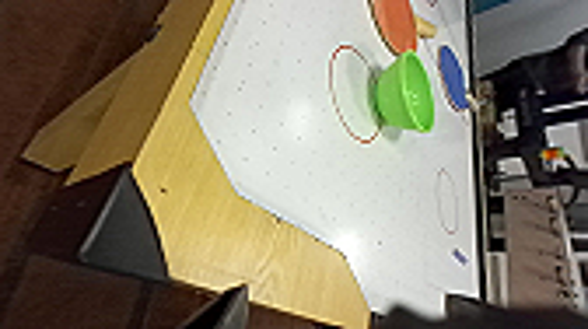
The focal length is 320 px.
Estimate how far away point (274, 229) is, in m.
0.235
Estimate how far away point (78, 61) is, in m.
0.864
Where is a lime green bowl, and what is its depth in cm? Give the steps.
Pixel: (404, 103)
Endpoints: (404, 54), (404, 127)
Size in pixels = 127 - 54 = 73 px
Real size ≈ 9.0 cm
Depth = focal length * real size / size in pixels = 320 * 9.0 / 73 = 39.5 cm
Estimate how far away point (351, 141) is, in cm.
37.6
